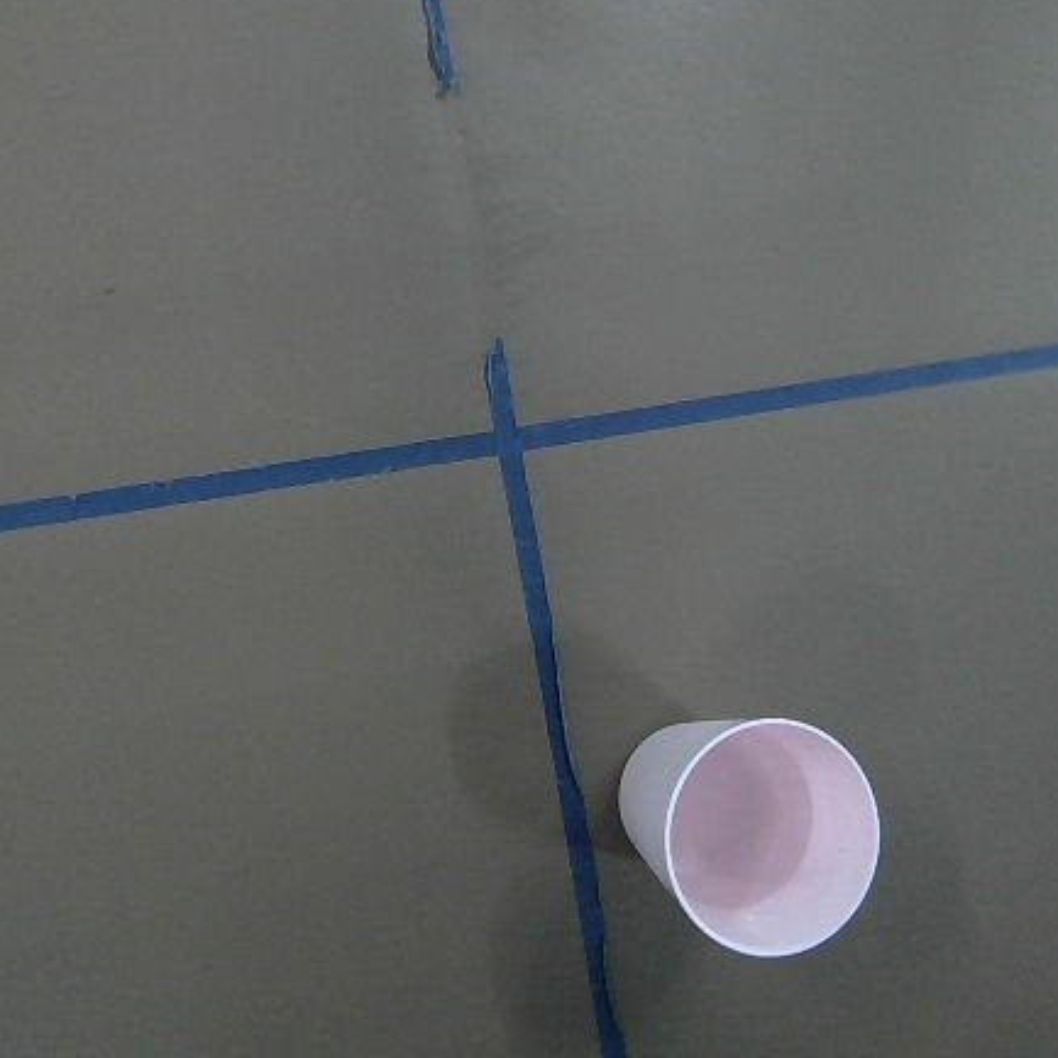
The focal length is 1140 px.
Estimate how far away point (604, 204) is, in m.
0.43
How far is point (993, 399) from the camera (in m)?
0.46
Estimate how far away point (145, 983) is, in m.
0.39
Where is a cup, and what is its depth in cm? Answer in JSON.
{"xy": [753, 819], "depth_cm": 41.9}
